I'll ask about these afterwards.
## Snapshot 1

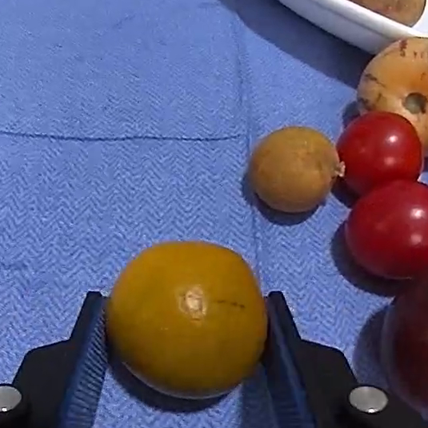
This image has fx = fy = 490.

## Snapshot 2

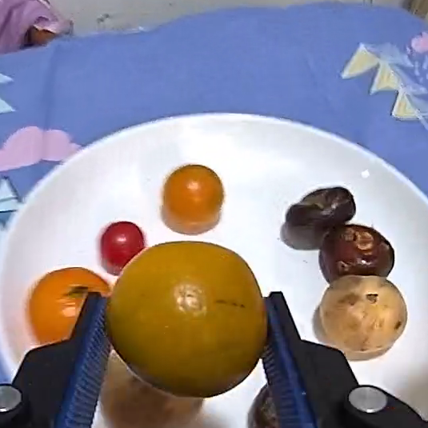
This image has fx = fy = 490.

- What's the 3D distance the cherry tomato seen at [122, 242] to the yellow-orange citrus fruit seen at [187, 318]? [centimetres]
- 17.4 centimetres.
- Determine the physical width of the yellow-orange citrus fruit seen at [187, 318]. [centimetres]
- 3.5 centimetres.
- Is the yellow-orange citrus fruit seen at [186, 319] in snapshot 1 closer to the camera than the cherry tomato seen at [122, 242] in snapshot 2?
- Yes.
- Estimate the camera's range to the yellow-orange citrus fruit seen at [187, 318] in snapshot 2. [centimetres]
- 9.7 centimetres.
